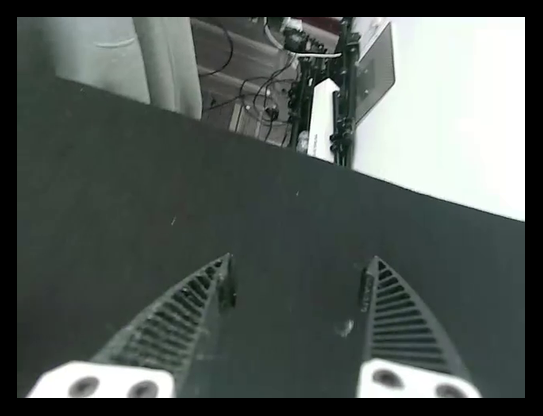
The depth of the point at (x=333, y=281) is thirty-three centimetres.
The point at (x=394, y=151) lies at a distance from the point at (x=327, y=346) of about fifty-seven centimetres.
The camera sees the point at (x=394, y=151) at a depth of seventy-eight centimetres.
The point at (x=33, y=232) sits twenty-nine centimetres from the camera.
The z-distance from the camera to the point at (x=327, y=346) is thirty-one centimetres.
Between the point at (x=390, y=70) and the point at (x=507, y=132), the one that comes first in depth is the point at (x=507, y=132).
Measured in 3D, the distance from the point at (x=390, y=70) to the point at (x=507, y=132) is forty-two centimetres.
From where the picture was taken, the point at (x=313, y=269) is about thirty-three centimetres away.
